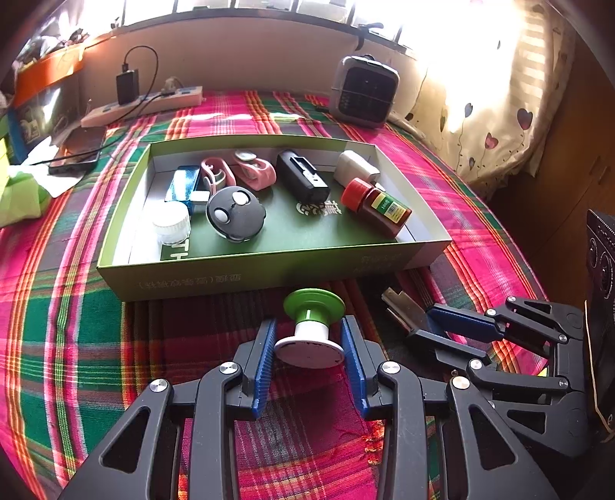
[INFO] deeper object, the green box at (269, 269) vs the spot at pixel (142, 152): the spot at pixel (142, 152)
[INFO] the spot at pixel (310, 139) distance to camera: 21.8 centimetres
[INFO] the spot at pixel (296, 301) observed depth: 12.0 centimetres
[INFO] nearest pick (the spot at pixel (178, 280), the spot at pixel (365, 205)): the spot at pixel (178, 280)
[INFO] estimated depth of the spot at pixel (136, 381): 9.2 centimetres
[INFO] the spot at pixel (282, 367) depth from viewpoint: 11.9 centimetres
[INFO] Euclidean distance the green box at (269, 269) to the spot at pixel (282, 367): 5.4 centimetres
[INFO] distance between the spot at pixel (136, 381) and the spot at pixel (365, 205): 20.2 centimetres
